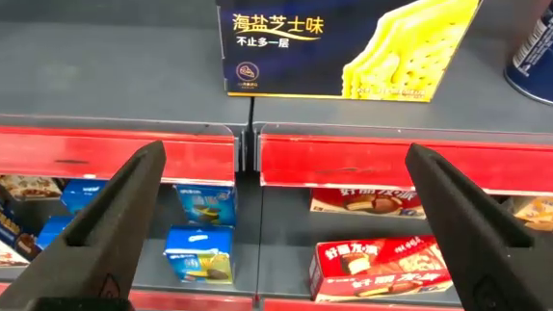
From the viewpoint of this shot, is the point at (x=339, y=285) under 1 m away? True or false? true
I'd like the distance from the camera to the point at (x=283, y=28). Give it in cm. 21.0 cm
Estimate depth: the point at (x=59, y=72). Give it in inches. 10.4 in
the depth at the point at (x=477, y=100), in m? 0.255 m
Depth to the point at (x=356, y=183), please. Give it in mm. 245 mm
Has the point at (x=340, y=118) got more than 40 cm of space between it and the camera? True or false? false
